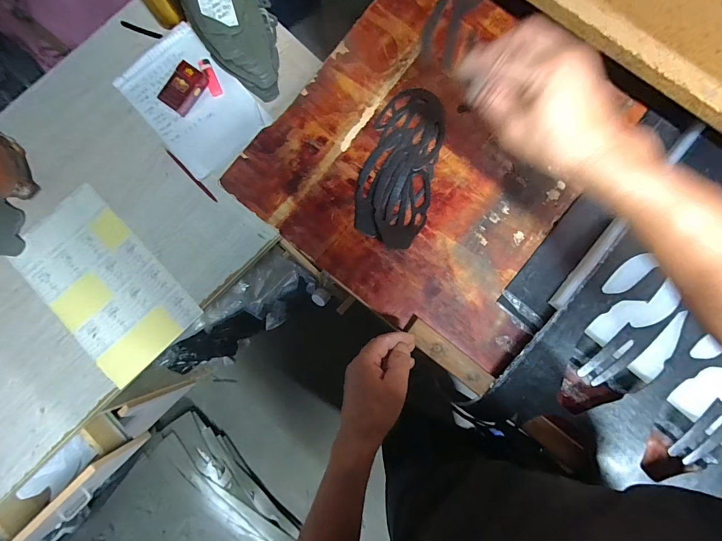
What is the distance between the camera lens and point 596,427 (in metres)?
0.478

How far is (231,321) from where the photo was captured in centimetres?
108.9

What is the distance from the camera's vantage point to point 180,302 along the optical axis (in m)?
0.664

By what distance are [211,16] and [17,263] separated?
0.563 meters

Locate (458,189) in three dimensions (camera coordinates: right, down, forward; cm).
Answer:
(14.9, -12.4, 54.7)

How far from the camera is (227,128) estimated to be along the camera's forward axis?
700 mm

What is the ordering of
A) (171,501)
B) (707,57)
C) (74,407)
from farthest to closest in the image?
(171,501)
(74,407)
(707,57)

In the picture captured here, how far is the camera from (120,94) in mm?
696

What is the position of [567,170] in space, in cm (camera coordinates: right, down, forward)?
(16.9, -8.2, 29.2)

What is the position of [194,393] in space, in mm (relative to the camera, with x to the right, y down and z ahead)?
(-624, 460, 1337)

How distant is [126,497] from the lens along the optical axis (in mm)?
1123

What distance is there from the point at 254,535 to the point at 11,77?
1.611 meters

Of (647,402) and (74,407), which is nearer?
(647,402)

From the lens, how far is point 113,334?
2.141 ft

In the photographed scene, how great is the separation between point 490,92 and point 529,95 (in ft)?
0.116

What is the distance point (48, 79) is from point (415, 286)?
2.596ft

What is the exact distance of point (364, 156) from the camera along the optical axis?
550mm

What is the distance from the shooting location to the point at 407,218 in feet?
1.770

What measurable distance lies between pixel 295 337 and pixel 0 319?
83.9 centimetres

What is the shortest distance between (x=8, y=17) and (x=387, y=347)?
1794 millimetres

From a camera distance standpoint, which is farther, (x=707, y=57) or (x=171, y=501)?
(x=171, y=501)

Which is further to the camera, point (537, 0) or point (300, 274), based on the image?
point (300, 274)

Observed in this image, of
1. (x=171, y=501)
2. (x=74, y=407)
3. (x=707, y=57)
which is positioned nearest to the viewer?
(x=707, y=57)
